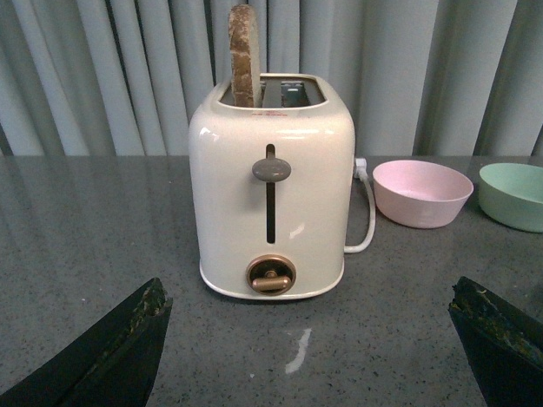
Q: For this image, determine the depth of the toaster @ x=270, y=192. In m, please.
A: 0.235 m
Q: For this image, determine the depth of point x=183, y=298. In m, please.
A: 0.305 m
Q: For this image, determine the depth of point x=288, y=382. In m, please.
A: 0.235 m
Q: For this image, determine the depth of point x=53, y=304. In m, please.
A: 0.300 m
Q: For this image, determine the depth of point x=515, y=36. In m, please.
A: 0.540 m
